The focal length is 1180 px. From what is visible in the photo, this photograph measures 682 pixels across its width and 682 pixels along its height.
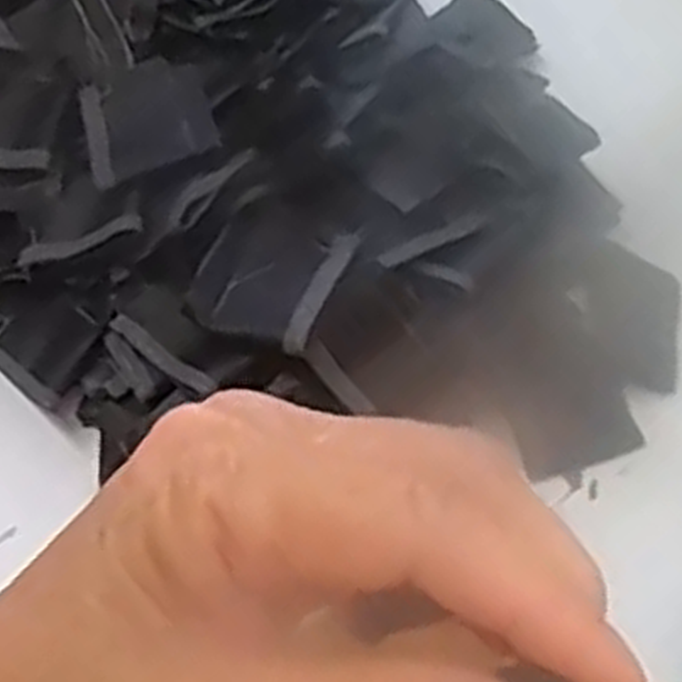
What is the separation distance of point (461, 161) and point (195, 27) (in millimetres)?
121

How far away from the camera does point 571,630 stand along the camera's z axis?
0.571ft

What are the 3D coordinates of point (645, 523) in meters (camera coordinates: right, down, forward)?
(0.115, 0.069, 0.452)

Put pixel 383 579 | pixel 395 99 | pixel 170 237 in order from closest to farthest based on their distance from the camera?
pixel 383 579 < pixel 170 237 < pixel 395 99

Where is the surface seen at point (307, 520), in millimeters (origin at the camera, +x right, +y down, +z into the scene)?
(-5, 27, 174)

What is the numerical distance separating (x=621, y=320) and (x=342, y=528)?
1.043 feet

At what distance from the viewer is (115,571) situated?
17.8 cm

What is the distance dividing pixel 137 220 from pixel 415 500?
272 mm

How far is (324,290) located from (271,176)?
0.049 meters

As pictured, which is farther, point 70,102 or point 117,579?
point 70,102

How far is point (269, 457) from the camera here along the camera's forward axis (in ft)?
0.583

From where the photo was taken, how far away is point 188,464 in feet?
0.577

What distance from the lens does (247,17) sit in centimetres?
46.9

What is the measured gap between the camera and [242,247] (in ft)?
1.377

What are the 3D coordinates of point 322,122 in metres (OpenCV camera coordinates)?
(-0.007, -0.082, 0.442)

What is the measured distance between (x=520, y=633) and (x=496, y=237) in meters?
0.290

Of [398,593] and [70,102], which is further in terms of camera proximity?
[70,102]

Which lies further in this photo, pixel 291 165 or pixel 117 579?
pixel 291 165

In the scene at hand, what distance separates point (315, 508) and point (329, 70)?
30.8 cm

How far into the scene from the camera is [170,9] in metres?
0.471

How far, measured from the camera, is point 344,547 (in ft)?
0.569

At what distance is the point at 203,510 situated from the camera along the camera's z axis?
174 millimetres

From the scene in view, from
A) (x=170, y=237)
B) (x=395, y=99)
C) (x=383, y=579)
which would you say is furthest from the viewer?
(x=395, y=99)
